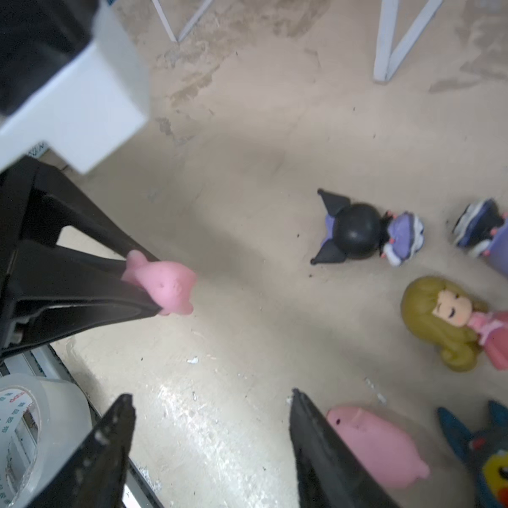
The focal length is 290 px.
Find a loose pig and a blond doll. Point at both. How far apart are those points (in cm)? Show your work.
Loose pig: at (377, 443), depth ≈ 14.9 cm
Blond doll: at (461, 321), depth ≈ 15.0 cm
Gap in the image plane ≈ 7.4 cm
Depth gap = 15.0 − 14.9 = 0.1 cm
Straight-line distance = √(gap in the image plane² + depth gap²) = √(7.4² + 0.1²) = 7.4 cm
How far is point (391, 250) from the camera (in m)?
0.19
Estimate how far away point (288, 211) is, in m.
0.25
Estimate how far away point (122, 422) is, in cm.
8.4
